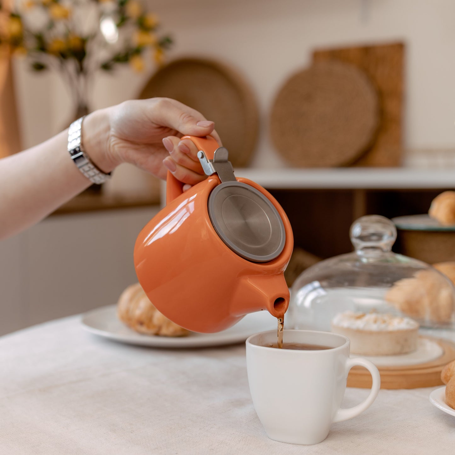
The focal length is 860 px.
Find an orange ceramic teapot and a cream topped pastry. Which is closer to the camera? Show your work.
Orange ceramic teapot: at (214, 248), depth ≈ 74.0 cm
Cream topped pastry: at (377, 333), depth ≈ 89.2 cm
Compare the depths: 74.0 < 89.2
Closer to the camera: orange ceramic teapot
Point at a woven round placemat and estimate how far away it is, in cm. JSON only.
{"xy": [213, 100], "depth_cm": 247.8}
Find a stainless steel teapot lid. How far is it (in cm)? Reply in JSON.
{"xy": [242, 213], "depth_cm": 77.3}
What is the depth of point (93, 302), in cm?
225.0
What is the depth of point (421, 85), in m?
2.11
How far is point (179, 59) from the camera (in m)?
2.53
